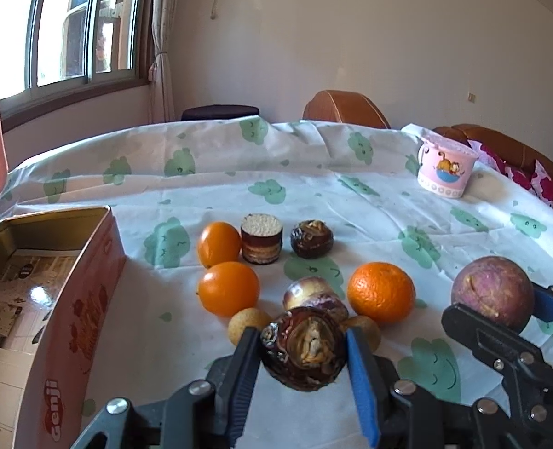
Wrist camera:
Ranking the spot at (256, 182) and the spot at (462, 339) by depth, the farther comes out as the spot at (256, 182).
In this image, the depth of the spot at (469, 137) is roughly 206cm.
The z-distance from the camera to the spot at (469, 114) is 219cm.
Measured from the camera, the spot at (244, 364) is 9cm away.
Looking at the spot at (310, 90) and the spot at (170, 277), the one further back is the spot at (310, 90).
